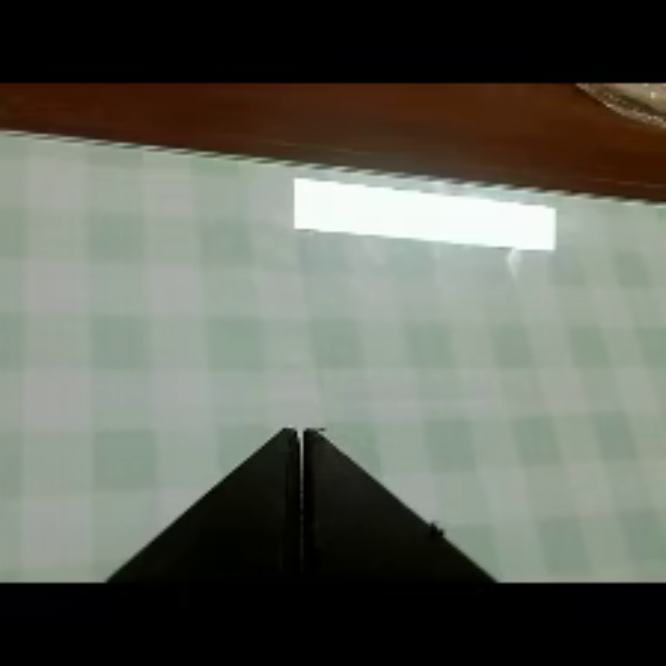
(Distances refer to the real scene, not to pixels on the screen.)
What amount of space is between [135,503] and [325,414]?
0.460ft

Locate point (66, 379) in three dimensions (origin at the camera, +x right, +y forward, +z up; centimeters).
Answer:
(-15.0, 43.9, -2.1)

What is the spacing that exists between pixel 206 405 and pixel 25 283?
13.8cm

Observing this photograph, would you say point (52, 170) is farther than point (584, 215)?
No

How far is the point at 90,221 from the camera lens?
1.589 ft

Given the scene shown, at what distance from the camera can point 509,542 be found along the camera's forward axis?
0.503m

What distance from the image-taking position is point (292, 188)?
1.820 ft

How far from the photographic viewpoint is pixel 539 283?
0.607 meters

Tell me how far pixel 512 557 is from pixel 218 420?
22.7 centimetres

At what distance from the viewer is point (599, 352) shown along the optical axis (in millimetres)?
600

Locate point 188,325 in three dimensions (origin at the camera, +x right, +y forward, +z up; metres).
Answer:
(-0.082, 0.481, 0.013)

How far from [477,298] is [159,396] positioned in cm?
27.0

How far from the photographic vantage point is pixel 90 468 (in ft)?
1.392

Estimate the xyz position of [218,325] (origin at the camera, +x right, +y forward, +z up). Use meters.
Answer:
(-0.063, 0.488, 0.013)

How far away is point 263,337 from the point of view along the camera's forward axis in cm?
49.7

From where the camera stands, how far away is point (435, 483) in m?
0.500

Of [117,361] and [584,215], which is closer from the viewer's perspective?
[117,361]

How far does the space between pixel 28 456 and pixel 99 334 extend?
88mm

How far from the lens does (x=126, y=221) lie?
0.494m

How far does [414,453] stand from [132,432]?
0.195 metres

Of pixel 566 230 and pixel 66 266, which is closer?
pixel 66 266
